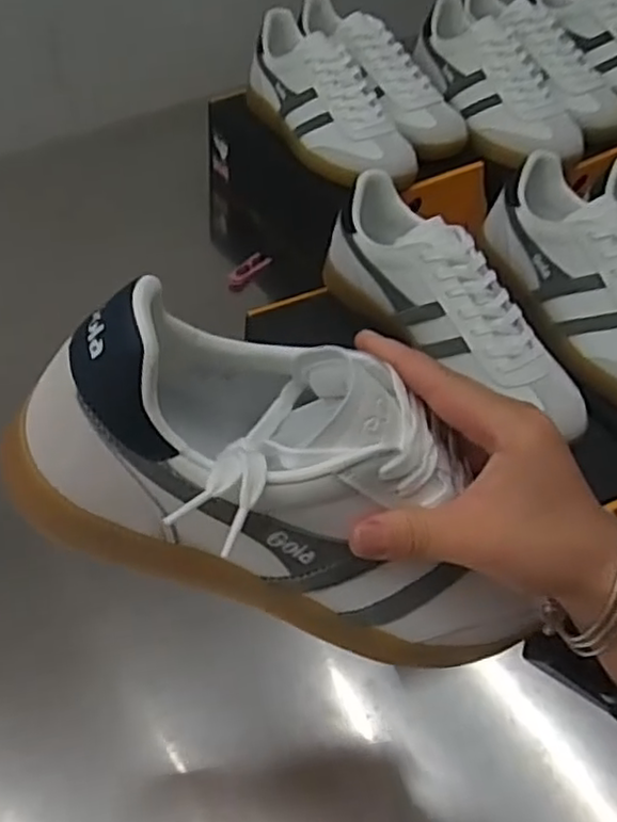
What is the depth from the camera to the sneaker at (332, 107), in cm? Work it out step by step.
Edge pixels: (264, 17), (413, 179)
Physical size across the line of sight: about 26.4 cm
Size in the image = sqrt((413 - 264)^2 + (179 - 17)^2) = 220 px
Focal length: about 720 px
Distance from the camera = focal length * physical size / size in the image = 720 * 26.4 / 220 = 86.4 cm
